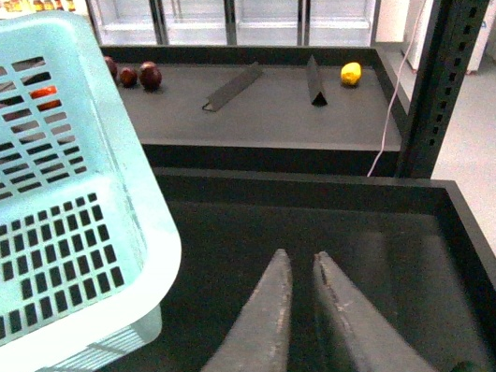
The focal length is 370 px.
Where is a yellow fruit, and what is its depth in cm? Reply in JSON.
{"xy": [351, 73], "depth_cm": 123.0}
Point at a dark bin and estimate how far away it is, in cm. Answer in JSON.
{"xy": [457, 234], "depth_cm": 64.6}
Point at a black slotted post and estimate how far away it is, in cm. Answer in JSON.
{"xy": [447, 56], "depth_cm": 59.5}
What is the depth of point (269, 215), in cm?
74.7
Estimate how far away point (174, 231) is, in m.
0.194
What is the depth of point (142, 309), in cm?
16.5
